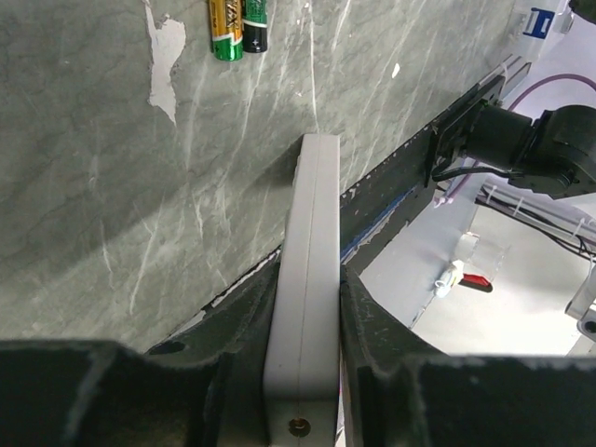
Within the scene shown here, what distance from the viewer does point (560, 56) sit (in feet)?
1.92

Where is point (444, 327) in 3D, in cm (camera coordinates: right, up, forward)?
(49.0, -34.6, 130.1)

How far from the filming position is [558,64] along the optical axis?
59.1cm

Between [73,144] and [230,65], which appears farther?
[230,65]

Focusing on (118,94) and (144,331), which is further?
(144,331)

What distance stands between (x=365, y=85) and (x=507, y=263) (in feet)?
3.16

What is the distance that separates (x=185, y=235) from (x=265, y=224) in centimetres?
5.6

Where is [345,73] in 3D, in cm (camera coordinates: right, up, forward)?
(2.7, 8.3, 22.0)

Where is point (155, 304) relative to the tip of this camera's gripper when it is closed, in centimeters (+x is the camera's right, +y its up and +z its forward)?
(-6.8, -1.8, 3.3)

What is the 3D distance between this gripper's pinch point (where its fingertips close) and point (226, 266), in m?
0.07

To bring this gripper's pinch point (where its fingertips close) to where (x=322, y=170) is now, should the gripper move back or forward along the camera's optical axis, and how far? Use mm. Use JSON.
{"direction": "forward", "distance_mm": 28}

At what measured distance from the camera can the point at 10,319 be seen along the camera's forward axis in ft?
0.44

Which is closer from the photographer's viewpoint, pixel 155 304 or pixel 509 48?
pixel 155 304

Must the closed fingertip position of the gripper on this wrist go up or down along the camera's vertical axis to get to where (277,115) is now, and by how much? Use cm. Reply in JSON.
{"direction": "up", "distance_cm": 6.9}

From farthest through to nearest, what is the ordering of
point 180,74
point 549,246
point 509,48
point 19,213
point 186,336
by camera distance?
point 549,246, point 509,48, point 180,74, point 19,213, point 186,336

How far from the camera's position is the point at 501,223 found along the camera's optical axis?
34.36 inches

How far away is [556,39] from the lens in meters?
0.46

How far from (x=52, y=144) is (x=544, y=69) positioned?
0.71m

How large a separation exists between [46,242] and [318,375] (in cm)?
9.6

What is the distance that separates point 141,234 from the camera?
159 millimetres

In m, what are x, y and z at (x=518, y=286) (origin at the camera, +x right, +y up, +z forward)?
(0.607, -0.173, 1.057)

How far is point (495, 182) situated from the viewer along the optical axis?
2.482 feet

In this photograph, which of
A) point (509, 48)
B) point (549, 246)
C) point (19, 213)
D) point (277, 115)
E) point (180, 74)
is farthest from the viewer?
point (549, 246)

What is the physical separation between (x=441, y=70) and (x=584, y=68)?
40.6 centimetres

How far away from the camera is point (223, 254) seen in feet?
0.67

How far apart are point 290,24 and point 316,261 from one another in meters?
0.10

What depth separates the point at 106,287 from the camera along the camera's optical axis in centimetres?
15.7
